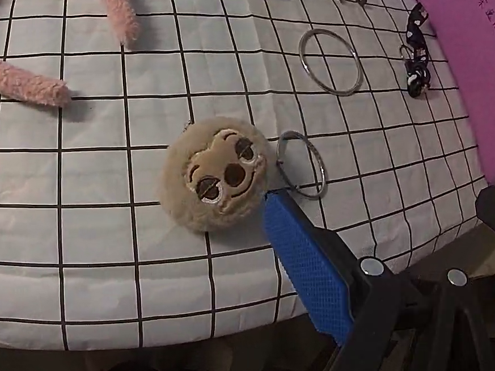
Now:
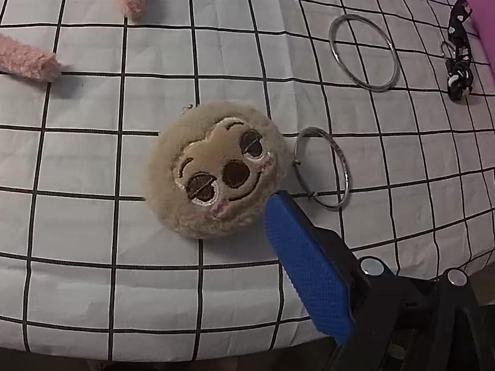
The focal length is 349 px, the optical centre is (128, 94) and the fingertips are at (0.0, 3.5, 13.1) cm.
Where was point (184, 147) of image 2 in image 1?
[191, 157]
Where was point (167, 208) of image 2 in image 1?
[183, 208]
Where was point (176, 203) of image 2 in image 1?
[189, 203]
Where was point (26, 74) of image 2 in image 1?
[42, 101]
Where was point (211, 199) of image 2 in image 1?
[217, 197]
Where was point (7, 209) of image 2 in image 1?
[35, 224]
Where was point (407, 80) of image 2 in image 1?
[370, 83]
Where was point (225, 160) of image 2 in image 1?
[225, 165]
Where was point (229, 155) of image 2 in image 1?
[228, 160]
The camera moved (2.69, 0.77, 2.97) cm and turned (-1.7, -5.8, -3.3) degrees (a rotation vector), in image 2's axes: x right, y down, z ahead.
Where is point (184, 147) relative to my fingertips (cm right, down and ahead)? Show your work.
Match in image 1: (191, 157)
Lens distortion: small
Without the rotation = (191, 157) rotated by (1.7, 5.8, 3.3) degrees = (224, 152)
Disparity in x = 224 - 184 = 40 px
Pixels from centre = 224 - 128 = 96 px
Depth = (focal length * move right - pixels from centre * move ahead) / disparity = (349 * 2.69 - 96 * 2.97) / 40 = (938.81 - 285.12) / 40 = 653.69 / 40 = 16.3 cm
Right of the camera = (x - centre x) * depth / focal length = (184 - 128) * 16.3 / 349 = 2.6 cm
Down from the camera = (y - centre y) * depth / focal length = (147 - 94) * 16.3 / 349 = 2.5 cm
From the fingertips = (right, down, depth) - fingertips = (2.6, 2.5, 16.3) - (0.0, 3.5, 13.1) = (2.6, -1.0, 3.2) cm
Would closing now pinch that exact spot? no
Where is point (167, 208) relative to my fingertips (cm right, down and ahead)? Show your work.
Match in image 1: (183, 208)
Lens distortion: small
Without the rotation = (183, 208) rotated by (1.7, 5.8, 3.3) degrees = (213, 203)
Disparity in x = 213 - 167 = 46 px
Pixels from centre = 213 - 128 = 85 px
Depth = (focal length * move right - pixels from centre * move ahead) / disparity = (349 * 2.69 - 85 * 2.97) / 46 = (938.81 - 252.45) / 46 = 686.36 / 46 = 14.9 cm
Right of the camera: about 1.7 cm
Down from the camera: about 5.1 cm
From the fingertips = (right, down, depth) - fingertips = (1.7, 5.1, 14.9) - (0.0, 3.5, 13.1) = (1.7, 1.6, 1.8) cm
Would closing now pinch that exact spot? no
